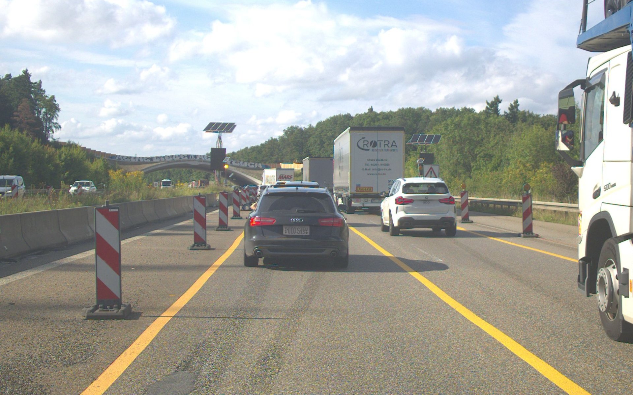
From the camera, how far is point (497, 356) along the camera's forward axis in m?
9.92

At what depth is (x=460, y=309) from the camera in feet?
44.6

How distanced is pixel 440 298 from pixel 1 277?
22.4 feet

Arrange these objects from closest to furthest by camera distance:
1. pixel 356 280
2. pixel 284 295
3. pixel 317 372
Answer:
pixel 317 372, pixel 284 295, pixel 356 280

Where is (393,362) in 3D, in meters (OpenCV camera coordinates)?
(0.67, 1.43, 9.63)

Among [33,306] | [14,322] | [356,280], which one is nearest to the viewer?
[14,322]

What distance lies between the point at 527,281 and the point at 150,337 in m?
8.20

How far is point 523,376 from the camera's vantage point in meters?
8.91

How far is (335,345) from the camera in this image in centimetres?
1052

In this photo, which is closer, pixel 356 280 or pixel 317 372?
pixel 317 372

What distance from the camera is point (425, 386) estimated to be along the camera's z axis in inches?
334

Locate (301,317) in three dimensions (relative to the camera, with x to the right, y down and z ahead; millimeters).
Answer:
(-146, 1392, 12783)

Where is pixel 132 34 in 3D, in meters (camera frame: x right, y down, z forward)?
(-2.00, -1.73, 12.41)

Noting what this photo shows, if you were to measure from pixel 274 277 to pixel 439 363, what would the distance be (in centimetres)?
871

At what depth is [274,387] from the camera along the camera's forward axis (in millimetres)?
8356

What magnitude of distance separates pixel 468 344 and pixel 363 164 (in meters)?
40.7

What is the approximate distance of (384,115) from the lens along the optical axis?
51604mm

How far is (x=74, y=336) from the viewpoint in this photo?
10.9 meters

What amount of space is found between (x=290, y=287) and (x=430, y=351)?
6.16 m

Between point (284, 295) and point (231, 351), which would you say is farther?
point (284, 295)

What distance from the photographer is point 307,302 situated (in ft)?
47.1

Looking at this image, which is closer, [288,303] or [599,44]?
[599,44]

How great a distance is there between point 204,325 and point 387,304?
3063 millimetres
